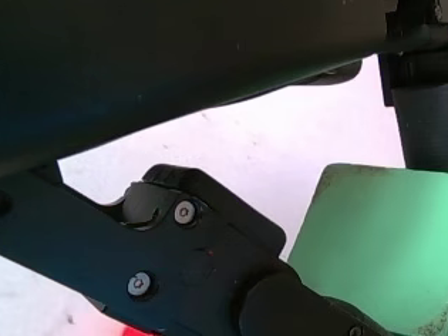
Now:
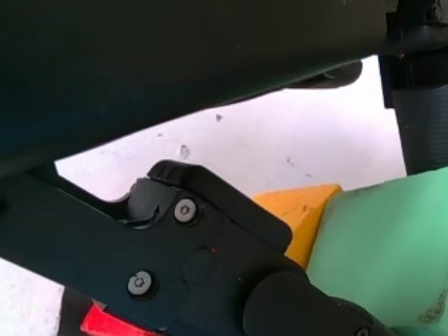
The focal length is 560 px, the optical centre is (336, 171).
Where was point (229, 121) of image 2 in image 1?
hidden
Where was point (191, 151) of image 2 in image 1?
hidden
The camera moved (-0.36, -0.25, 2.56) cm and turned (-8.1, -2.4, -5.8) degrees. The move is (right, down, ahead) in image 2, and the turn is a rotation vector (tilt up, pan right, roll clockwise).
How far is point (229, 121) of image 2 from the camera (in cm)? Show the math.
Match in image 1: hidden, so can't triangulate
Estimated depth ~ 24.9 cm
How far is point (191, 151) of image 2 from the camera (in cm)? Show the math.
Match in image 1: hidden, so can't triangulate
Estimated depth ~ 23.3 cm
